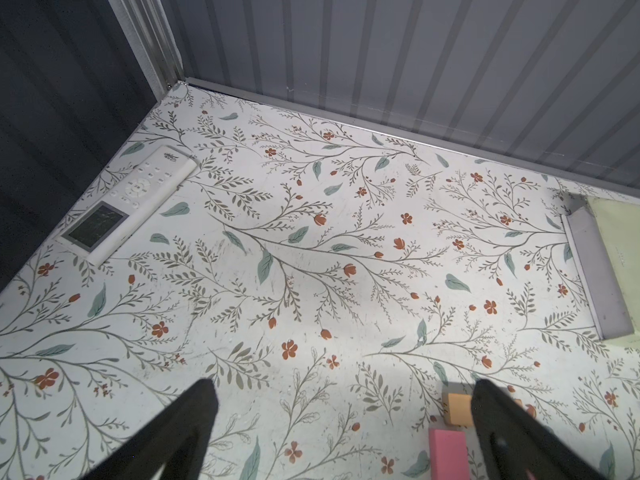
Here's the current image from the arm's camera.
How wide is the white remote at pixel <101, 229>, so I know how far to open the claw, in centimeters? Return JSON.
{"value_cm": 5.5}
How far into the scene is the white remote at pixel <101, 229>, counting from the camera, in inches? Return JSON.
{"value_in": 11.3}
